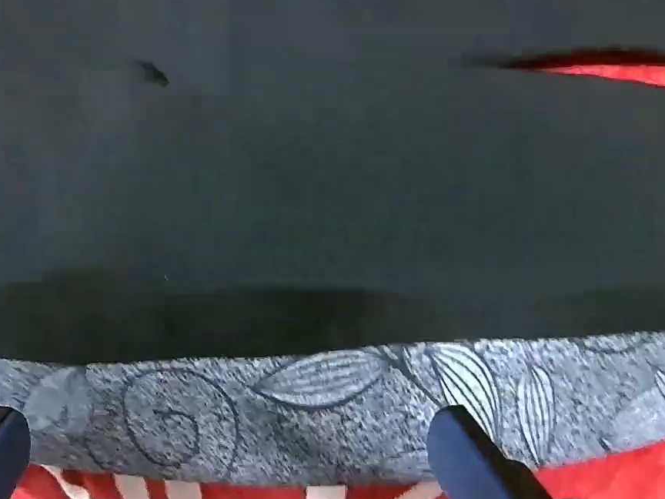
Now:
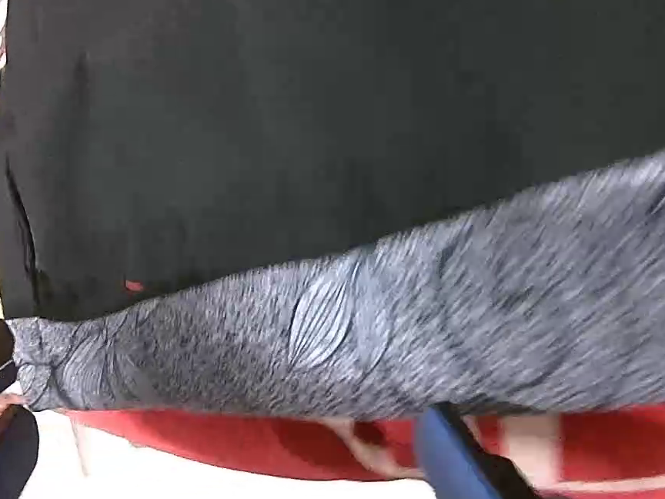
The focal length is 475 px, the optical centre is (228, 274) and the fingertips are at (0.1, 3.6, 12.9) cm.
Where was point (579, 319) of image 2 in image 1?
[207, 432]
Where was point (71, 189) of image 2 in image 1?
out of view
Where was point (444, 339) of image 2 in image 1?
[123, 429]
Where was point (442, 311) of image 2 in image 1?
[123, 413]
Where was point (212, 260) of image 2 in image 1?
out of view
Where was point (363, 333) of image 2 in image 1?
[72, 416]
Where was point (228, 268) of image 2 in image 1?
out of view
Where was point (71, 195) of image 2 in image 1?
out of view
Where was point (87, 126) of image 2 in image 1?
out of view
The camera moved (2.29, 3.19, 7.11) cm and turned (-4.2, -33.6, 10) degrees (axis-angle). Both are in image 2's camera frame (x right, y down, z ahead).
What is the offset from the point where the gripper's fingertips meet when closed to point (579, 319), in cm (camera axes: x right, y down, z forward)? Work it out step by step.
In image 1: (207, 432)
Lens distortion: noticeable, but triangulation still works here
Corrected for the turn = (207, 432) rotated by (4.2, 33.6, -10) degrees = (542, 392)
Parallax in y = 392 - 319 = 73 px
Pixels from centre = 392 - 274 = 118 px
Depth = (focal length · move down - pixels from centre · move ahead) / parallax = (475 · 3.19 - 118 · 7.11) / 73 = (1515.25 - 838.98) / 73 = 676.27 / 73 = 9.3 cm
Right of the camera ≈ 8.7 cm
Down from the camera ≈ 1.1 cm
Offset = (right, down, depth) - fingertips = (8.7, 1.1, 9.3) - (0.1, 3.6, 12.9) = (8.6, -2.5, -3.6) cm
Would closing now pinch that exact spot? no
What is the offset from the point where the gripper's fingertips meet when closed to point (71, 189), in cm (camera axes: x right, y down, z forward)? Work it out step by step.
In image 1: out of view, so can't triangulate
Estimated depth ≈ 21.6 cm
Right of the camera ≈ -7.5 cm
Down from the camera ≈ -4.1 cm
Offset = (right, down, depth) - fingertips = (-7.5, -4.1, 21.6) - (0.1, 3.6, 12.9) = (-7.6, -7.7, 8.7) cm
Would closing now pinch that exact spot? no
